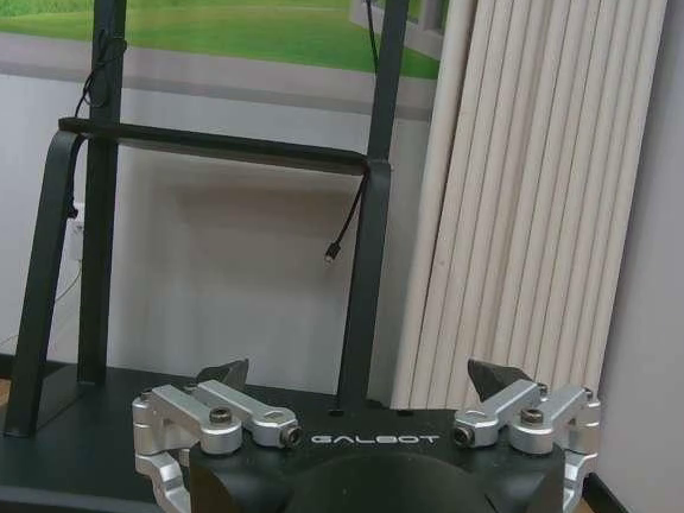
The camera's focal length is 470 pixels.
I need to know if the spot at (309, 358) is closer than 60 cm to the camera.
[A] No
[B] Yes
A
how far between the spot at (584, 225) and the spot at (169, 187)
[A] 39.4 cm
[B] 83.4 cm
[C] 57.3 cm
B
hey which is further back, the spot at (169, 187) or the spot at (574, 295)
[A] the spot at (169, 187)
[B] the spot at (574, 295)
A
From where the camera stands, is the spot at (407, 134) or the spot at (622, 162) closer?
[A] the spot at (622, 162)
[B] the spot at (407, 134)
A
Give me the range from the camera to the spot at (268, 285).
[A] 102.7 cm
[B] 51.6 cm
A
